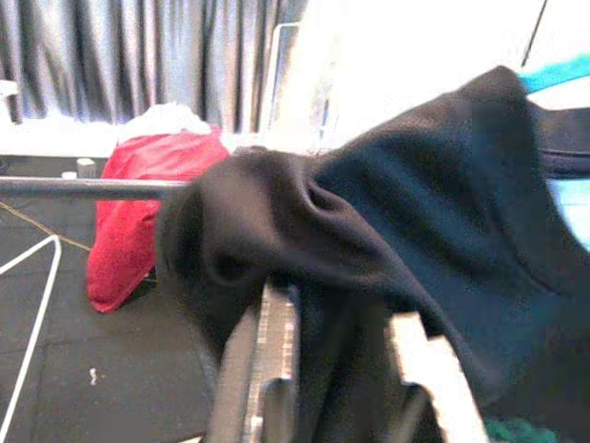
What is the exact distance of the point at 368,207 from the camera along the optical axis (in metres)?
0.103

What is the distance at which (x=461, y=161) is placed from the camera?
4.11 inches

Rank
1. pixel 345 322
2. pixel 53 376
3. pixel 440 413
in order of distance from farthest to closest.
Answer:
pixel 53 376 → pixel 345 322 → pixel 440 413

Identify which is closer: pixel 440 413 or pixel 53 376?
pixel 440 413

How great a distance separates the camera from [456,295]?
0.104m

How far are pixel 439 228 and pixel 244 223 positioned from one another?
2.09 inches

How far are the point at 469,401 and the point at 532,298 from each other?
2.50 inches

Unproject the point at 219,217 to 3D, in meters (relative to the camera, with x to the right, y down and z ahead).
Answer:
(-0.019, -0.001, 0.095)

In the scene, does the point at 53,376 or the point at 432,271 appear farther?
the point at 53,376

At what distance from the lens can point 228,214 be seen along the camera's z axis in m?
0.094

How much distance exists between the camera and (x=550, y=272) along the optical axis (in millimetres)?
110

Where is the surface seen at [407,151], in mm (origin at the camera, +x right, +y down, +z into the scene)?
(31, -19, 103)

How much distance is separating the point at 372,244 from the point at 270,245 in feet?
0.078

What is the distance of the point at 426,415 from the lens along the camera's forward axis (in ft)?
0.216

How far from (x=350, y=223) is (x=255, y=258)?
0.94 inches

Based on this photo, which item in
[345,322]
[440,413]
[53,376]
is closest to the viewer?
[440,413]

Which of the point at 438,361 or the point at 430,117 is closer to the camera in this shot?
the point at 438,361

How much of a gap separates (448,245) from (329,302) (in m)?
0.041

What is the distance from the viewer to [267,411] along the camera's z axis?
64 mm

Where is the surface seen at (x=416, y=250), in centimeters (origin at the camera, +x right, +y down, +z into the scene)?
(3.3, 0.8, 10.4)

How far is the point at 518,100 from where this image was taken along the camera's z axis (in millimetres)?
107

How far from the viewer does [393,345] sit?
0.073m
